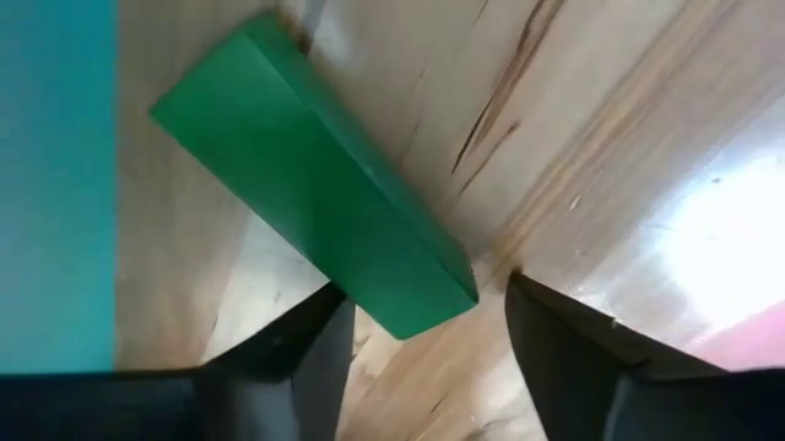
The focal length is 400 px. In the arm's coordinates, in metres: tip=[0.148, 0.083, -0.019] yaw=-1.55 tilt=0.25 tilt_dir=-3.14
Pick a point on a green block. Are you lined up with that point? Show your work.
Green block: at (252, 112)
Spot straight below the gripper: (439, 288)
Gap right in the picture: about -0.035 m
Gap up in the picture: about 0.056 m
Picture right, in the arm's axes = (cos(yaw), sin(yaw)) = (cos(-1.55), sin(-1.55)) = (0.021, -1.000)
Picture up, in the arm's axes = (-sin(yaw), cos(yaw)) = (1.000, 0.021)
Move = gap right * picture right + gap up * picture up = -0.035 * (0.021, -1.000) + 0.056 * (1.000, 0.021) = (0.055, 0.036) m
New position = tip + move = (0.148, 0.083) + (0.055, 0.036) = (0.203, 0.119) m
Distance to move = sqrt(0.055^2 + 0.036^2) = 0.066 m
Lined up (within 0.02 m)? 0.066 >= 0.02, so no
